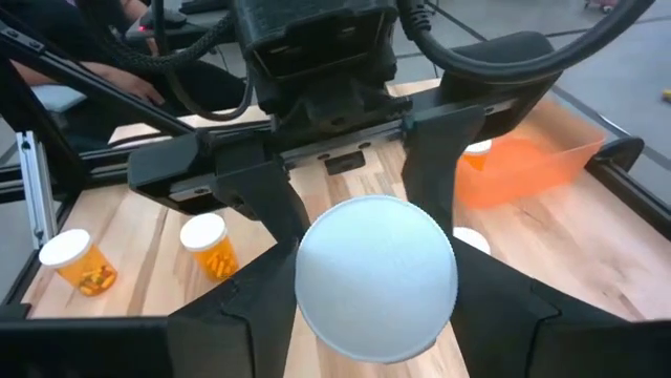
Which way — right or left — should the gripper move to line up with the orange plastic basket near 553,162?
1. left
2. right
2. right
Which sideways direction is away from the round white cap near 203,230 for the gripper, left or right?
1. left
2. right
2. right
Within the camera frame, is the round white cap near 203,230 situated up or down from the orange plastic basket near 553,162?
1. up
2. down
2. down
